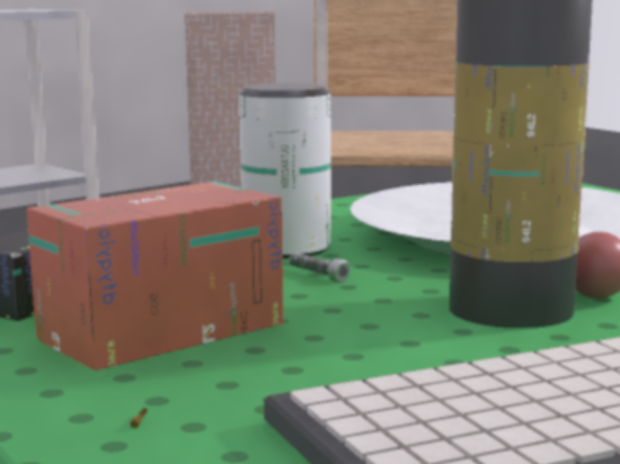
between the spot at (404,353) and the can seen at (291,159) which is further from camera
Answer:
the can seen at (291,159)
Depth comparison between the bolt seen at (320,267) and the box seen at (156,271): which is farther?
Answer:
the bolt
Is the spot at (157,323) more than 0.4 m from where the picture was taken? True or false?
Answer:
true
